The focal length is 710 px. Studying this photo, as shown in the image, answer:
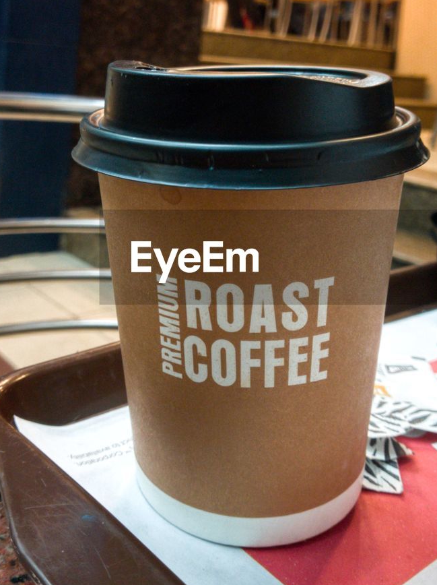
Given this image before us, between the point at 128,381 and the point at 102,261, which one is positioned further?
the point at 102,261

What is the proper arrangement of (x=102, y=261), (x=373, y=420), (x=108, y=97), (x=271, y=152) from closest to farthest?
(x=271, y=152) → (x=108, y=97) → (x=373, y=420) → (x=102, y=261)

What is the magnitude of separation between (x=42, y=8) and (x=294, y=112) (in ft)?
8.54

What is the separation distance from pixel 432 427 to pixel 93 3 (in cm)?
267

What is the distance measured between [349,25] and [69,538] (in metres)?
9.31

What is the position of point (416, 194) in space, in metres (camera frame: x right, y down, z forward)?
(0.74, -0.37, 2.65)

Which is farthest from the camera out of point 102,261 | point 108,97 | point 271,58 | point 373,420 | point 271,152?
point 271,58

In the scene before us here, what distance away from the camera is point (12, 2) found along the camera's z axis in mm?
2522

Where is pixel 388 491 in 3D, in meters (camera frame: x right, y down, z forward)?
(0.10, 0.12, 0.44)

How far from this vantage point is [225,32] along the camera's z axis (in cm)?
458

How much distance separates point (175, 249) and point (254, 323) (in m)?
0.05

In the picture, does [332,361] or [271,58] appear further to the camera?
[271,58]

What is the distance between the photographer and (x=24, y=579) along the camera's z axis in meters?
0.37

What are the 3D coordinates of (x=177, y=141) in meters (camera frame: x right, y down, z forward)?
(-0.02, -0.06, 0.30)

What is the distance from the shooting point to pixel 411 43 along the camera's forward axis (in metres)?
5.83

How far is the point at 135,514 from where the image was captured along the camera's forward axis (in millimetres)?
410

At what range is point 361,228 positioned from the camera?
33 cm

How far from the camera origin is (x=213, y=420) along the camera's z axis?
355mm

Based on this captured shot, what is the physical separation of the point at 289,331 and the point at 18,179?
2.57 metres

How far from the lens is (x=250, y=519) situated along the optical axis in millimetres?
377

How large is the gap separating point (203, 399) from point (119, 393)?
20cm

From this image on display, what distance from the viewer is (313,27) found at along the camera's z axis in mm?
7728
